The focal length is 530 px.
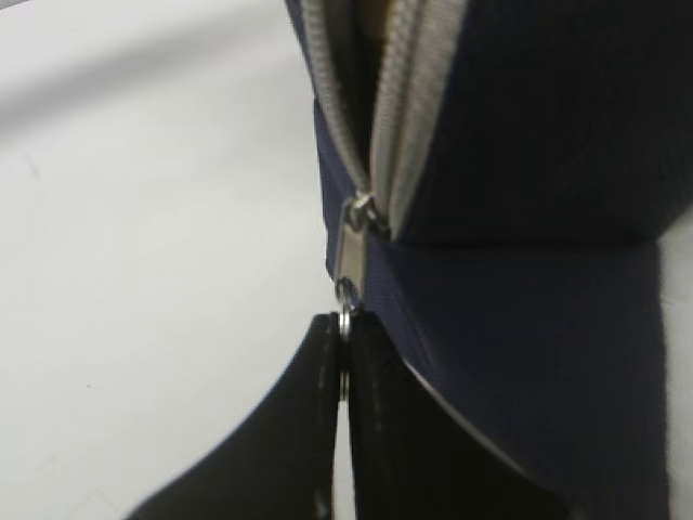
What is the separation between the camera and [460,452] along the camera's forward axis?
0.069 meters

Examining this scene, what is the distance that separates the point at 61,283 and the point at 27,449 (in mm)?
79

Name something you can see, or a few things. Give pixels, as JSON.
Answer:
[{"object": "slider", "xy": [352, 244]}]

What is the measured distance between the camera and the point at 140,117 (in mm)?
340

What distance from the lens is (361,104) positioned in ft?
0.279

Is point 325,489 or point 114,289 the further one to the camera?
point 114,289

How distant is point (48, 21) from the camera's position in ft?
1.643

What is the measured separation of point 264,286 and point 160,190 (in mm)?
99

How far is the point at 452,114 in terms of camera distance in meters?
0.066

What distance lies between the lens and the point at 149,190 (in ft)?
0.921

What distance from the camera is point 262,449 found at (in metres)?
0.070

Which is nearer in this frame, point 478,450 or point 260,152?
point 478,450

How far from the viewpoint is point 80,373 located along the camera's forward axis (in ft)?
0.657

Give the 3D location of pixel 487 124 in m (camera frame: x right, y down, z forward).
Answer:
(0.018, -0.015, 0.069)

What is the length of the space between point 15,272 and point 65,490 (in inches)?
4.75

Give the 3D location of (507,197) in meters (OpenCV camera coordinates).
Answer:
(0.025, -0.007, 0.084)

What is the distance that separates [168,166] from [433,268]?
0.228 m
